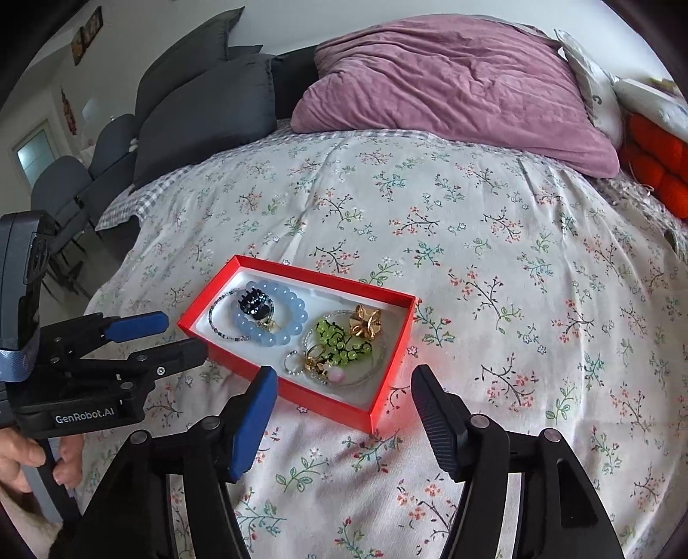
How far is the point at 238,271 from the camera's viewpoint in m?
0.249

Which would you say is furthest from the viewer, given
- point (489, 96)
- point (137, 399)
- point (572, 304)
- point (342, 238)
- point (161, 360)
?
point (489, 96)

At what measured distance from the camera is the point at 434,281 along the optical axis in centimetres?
25.1

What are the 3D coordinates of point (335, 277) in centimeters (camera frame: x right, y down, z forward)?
(-0.7, -1.9, 20.7)

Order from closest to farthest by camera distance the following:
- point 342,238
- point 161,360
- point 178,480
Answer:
point 161,360 < point 178,480 < point 342,238

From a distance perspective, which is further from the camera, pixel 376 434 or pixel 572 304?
pixel 572 304

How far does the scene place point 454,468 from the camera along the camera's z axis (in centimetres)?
6.1

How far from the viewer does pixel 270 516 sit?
14.4 centimetres

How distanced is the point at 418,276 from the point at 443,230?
7.9 cm

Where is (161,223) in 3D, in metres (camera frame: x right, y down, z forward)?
(-0.438, -0.188, 0.501)

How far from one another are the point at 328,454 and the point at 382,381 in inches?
3.06

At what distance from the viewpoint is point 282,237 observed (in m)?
0.325

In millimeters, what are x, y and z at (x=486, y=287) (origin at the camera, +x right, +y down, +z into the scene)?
(138, -14, 234)

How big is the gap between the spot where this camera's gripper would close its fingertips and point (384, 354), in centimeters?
5.6

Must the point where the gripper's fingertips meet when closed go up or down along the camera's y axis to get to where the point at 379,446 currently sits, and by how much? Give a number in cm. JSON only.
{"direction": "down", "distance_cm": 6.6}

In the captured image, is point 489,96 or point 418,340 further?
point 489,96

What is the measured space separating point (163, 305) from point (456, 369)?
0.344m

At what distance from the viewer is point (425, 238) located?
0.286 meters

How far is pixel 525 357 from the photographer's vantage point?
18.7cm

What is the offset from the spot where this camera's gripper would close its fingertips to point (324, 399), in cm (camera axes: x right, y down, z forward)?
(-1.3, 2.0, 1.8)

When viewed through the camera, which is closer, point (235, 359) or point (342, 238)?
point (235, 359)

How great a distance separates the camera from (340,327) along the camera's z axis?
7.71 inches

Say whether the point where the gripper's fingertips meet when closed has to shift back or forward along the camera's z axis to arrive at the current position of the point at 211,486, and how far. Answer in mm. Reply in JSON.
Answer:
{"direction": "back", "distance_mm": 82}

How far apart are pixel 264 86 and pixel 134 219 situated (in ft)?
1.894

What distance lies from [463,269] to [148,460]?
0.278 metres

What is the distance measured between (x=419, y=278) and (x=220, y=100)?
0.802m

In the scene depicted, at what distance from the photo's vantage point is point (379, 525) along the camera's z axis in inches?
5.17
